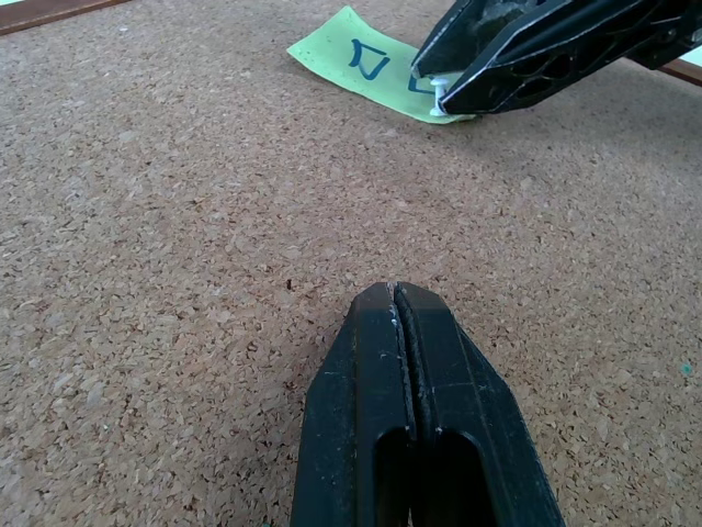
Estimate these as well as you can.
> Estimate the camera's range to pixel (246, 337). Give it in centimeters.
About 9.8 cm.
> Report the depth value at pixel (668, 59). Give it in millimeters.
About 145 mm.
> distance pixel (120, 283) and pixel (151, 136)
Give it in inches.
About 2.3 in.
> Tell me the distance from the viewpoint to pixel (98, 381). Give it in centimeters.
About 8.8 cm.
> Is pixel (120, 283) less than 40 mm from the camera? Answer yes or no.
No.
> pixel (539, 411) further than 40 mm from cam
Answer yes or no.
Yes.
